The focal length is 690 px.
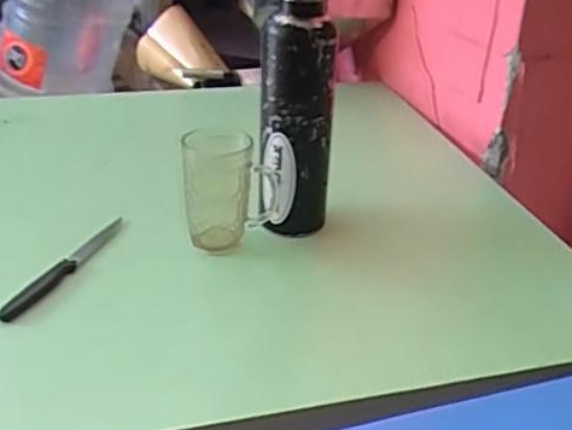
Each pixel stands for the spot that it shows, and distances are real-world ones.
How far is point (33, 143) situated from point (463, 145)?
2.292 feet

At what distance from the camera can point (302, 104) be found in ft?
2.38

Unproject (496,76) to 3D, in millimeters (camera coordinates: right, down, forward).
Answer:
(314, -206, 1022)

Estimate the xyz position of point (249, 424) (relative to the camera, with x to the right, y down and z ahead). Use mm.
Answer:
(-30, 173, 574)

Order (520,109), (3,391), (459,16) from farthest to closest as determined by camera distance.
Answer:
(3,391)
(459,16)
(520,109)

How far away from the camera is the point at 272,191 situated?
784mm

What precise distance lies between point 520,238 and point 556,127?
285 millimetres

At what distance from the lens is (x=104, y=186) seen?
48.02 inches

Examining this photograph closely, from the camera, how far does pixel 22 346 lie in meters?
1.52

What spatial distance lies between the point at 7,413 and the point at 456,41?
126.1cm

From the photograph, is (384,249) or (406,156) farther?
(406,156)

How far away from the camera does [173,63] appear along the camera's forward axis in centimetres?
130.8

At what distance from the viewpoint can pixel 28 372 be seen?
154.4 cm

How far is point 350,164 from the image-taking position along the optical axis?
128.7 cm

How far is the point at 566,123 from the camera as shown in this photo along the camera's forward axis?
1.01 metres

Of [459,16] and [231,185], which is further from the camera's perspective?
[459,16]

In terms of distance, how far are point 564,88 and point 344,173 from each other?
42.8 centimetres

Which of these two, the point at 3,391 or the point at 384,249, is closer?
the point at 384,249

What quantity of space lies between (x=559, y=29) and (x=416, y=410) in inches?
22.87

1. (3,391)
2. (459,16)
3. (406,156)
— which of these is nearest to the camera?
(459,16)

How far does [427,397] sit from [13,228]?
0.94m

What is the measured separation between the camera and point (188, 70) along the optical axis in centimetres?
130.9

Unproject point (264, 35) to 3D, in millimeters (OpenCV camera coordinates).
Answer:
(-22, -185, 715)
